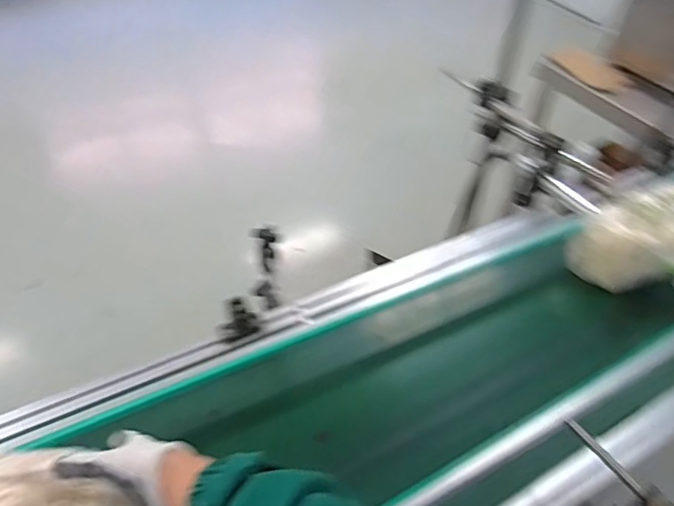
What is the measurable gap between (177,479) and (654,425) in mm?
683

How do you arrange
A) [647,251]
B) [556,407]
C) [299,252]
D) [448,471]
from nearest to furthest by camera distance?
[448,471], [556,407], [647,251], [299,252]

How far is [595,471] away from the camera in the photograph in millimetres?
695

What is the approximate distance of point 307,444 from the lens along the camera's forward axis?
0.783m

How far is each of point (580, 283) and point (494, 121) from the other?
0.488 m

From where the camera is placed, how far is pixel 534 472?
2.304ft

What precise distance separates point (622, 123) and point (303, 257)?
120.5cm

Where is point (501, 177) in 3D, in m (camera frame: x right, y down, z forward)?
(0.441, -0.202, 1.357)

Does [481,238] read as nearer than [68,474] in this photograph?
No

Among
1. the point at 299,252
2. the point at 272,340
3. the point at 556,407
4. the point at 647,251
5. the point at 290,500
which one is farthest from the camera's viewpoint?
the point at 299,252

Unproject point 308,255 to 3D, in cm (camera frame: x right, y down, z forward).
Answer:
(-11.0, 0.9, 206.2)

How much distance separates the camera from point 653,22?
4.442ft

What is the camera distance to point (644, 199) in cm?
97.9

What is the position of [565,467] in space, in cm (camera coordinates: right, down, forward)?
(31.5, 29.4, 70.3)

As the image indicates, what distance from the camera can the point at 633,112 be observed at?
4.257ft

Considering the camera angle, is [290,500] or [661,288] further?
[661,288]

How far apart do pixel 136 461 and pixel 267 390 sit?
0.290 m

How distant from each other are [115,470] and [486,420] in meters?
0.513

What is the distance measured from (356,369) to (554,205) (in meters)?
0.637

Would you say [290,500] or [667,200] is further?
[667,200]

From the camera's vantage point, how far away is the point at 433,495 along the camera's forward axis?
0.572 metres

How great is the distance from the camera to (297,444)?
2.563 ft

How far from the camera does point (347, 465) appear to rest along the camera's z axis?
0.770 metres
